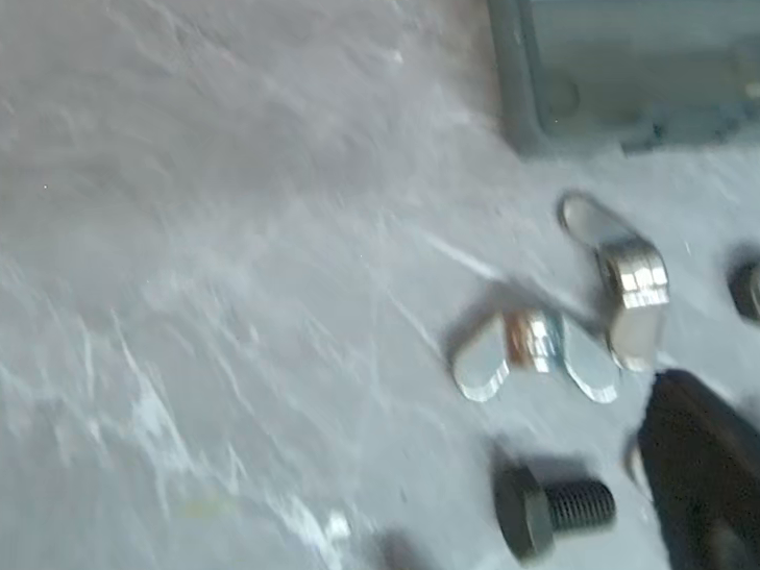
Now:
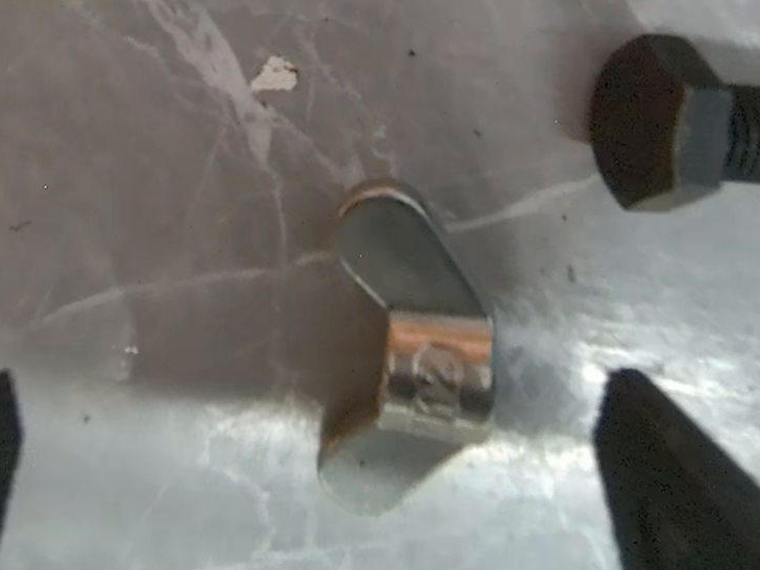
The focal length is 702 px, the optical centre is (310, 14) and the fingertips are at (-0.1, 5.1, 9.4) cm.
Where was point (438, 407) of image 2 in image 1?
out of view
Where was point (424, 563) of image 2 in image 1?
out of view
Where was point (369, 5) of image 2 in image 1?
[377, 474]
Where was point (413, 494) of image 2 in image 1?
out of view
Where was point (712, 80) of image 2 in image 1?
[537, 488]
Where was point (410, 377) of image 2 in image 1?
out of view
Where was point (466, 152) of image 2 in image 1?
[442, 549]
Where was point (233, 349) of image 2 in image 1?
out of view
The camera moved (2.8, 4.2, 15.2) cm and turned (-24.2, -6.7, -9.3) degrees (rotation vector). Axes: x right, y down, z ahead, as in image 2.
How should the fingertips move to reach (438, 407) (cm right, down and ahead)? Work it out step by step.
Match in image 1: out of view, so can't triangulate
Estimated depth ≈ 10.4 cm
Right of the camera ≈ 1.9 cm
Down from the camera ≈ 5.5 cm
Offset = (right, down, depth) − fingertips = (1.9, 5.5, 10.4) − (-0.1, 5.1, 9.4) = (2.0, 0.4, 1.0) cm
If I closed now, would that point be between the fingertips? maybe
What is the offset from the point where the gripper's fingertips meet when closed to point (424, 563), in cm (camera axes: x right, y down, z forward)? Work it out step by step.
Match in image 1: out of view, so can't triangulate
Estimated depth ≈ 12.0 cm
Right of the camera ≈ 2.0 cm
Down from the camera ≈ 8.8 cm
Offset = (right, down, depth) − fingertips = (2.0, 8.8, 12.0) − (-0.1, 5.1, 9.4) = (2.1, 3.7, 2.6) cm
If I closed now, would that point be between the fingertips? no
